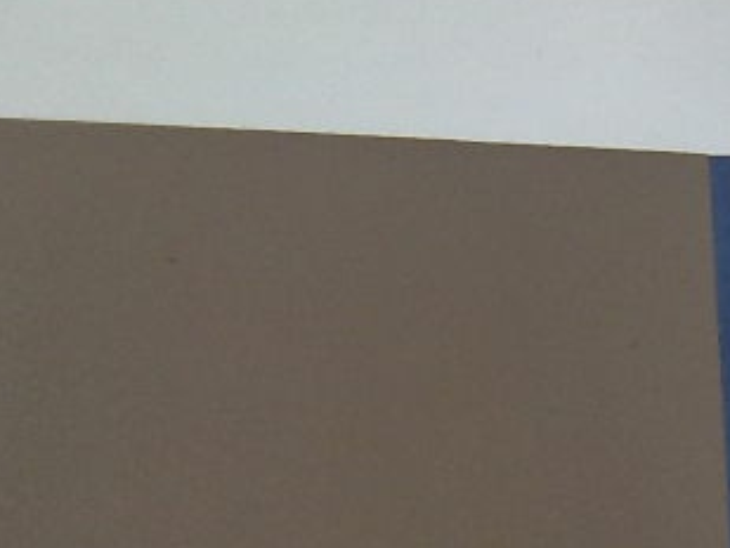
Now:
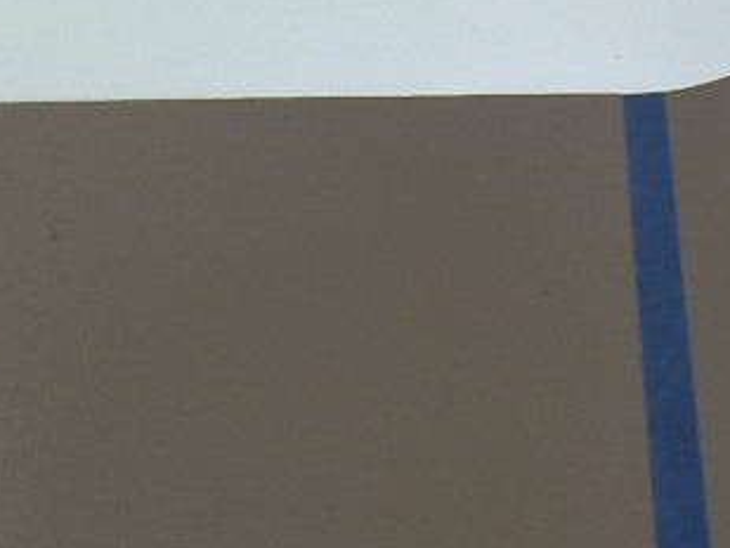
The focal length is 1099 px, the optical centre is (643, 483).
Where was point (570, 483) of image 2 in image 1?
[655, 530]
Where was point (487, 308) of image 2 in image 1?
[580, 356]
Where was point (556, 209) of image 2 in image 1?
[644, 263]
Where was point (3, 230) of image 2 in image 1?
[120, 250]
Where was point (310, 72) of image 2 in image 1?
[378, 86]
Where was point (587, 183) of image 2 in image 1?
[673, 239]
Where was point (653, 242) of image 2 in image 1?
out of view
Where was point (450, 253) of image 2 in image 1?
[544, 301]
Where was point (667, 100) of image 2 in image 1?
out of view
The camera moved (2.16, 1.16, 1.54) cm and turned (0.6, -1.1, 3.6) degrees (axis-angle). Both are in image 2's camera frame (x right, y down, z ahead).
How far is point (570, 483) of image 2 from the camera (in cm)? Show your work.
Same point in image 1: (655, 530)
Lens distortion: small
With the camera's turn undone = (655, 530) rotated by (-0.6, 1.1, -3.6) degrees = (679, 540)
Parallax in x = 679 - 570 = 109 px
Pixels from centre = 679 - 643 = 36 px
Depth = (focal length * move right - pixels from centre * move ahead) / parallax = (1099 * 2.16 - 36 * 1.54) / 109 = (2373.84 - 55.44) / 109 = 2318.4 / 109 = 21.3 cm
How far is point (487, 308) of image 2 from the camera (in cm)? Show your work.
Same point in image 1: (580, 356)
Lens distortion: small
With the camera's turn undone = (580, 356) rotated by (-0.6, 1.1, -3.6) degrees = (594, 371)
Parallax in x = 594 - 487 = 107 px
Pixels from centre = 594 - 643 = -49 px
Depth = (focal length * move right - pixels from centre * move ahead) / parallax = (1099 * 2.16 - (-49) * 1.54) / 107 = (2373.84 - (-75.46)) / 107 = 2449.3 / 107 = 22.9 cm
